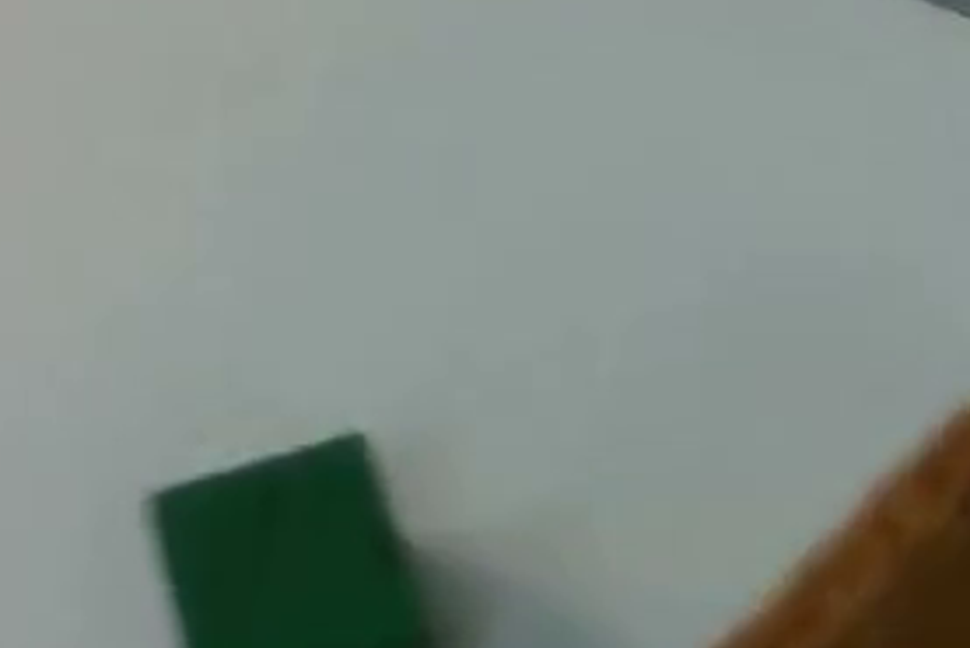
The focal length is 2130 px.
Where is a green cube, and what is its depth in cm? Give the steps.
Location: (295, 597)
Edge pixels: (182, 646), (420, 574)
Size in pixels = sqrt((420 - 182)^2 + (646 - 574)^2) = 249 px
Real size ≈ 4.9 cm
Depth = focal length * real size / size in pixels = 2130 * 4.9 / 249 = 41.9 cm
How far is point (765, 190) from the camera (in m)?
0.525
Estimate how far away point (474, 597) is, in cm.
48.1
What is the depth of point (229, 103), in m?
0.550
